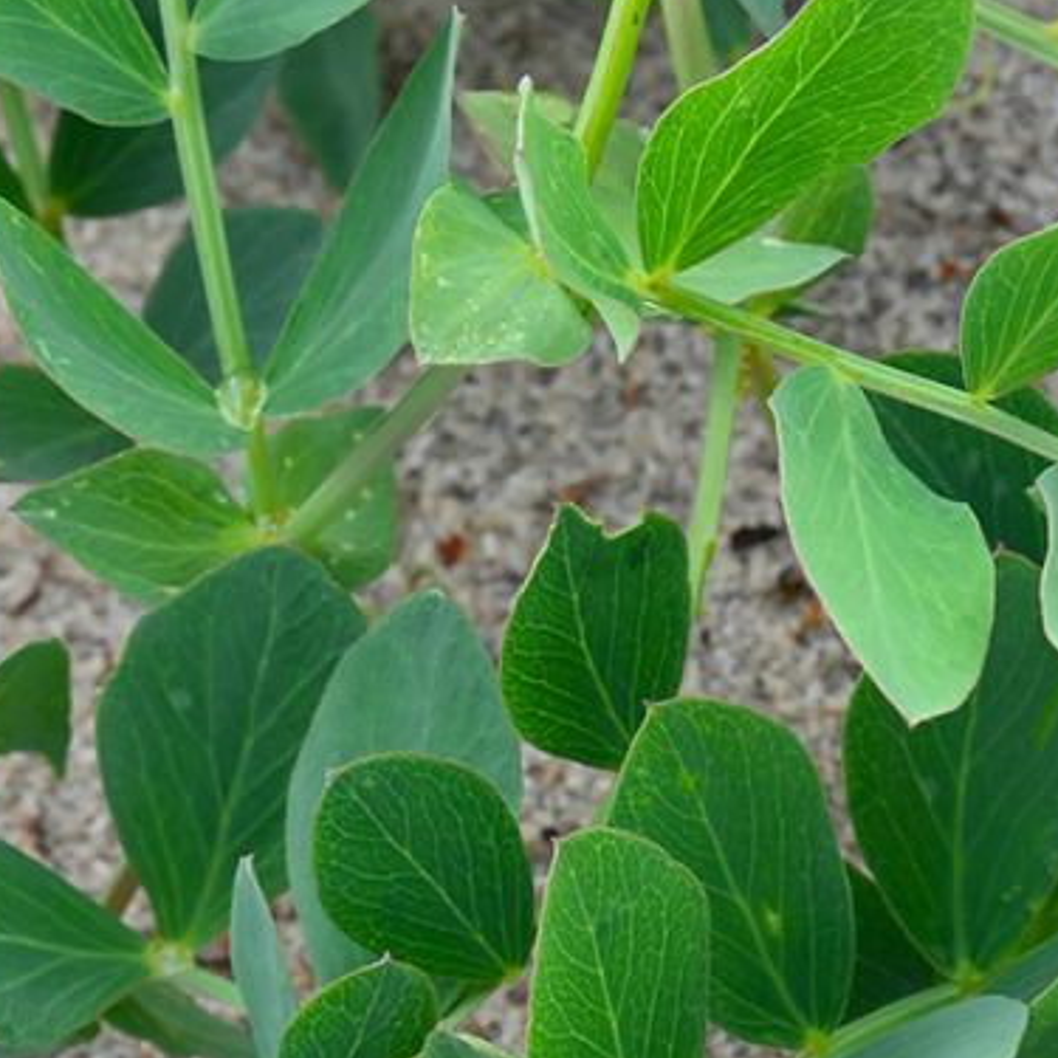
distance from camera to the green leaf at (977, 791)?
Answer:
The camera is separated from the green leaf at (977, 791) by 48.2 cm.
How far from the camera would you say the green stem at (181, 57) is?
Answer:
Looking through the camera, the green stem at (181, 57) is about 49.4 cm away.
